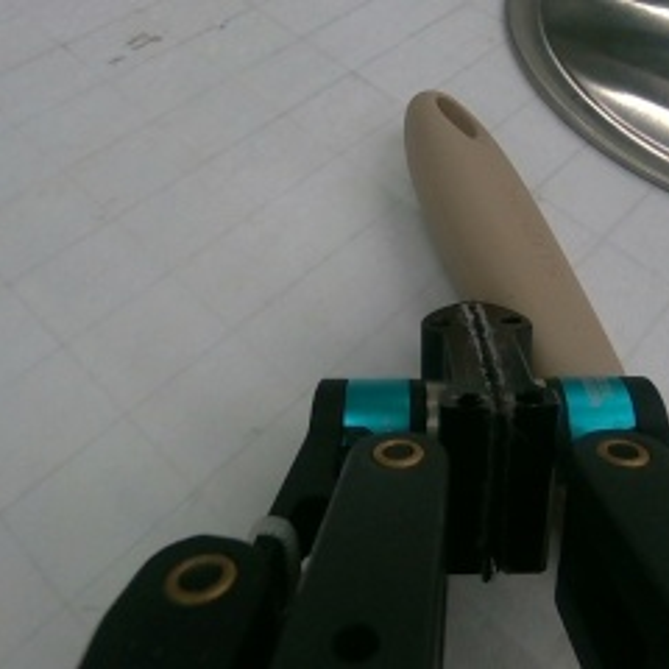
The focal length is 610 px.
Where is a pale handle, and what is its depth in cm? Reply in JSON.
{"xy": [505, 266], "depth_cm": 9.7}
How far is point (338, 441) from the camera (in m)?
0.07
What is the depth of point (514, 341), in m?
0.08
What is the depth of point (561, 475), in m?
0.07
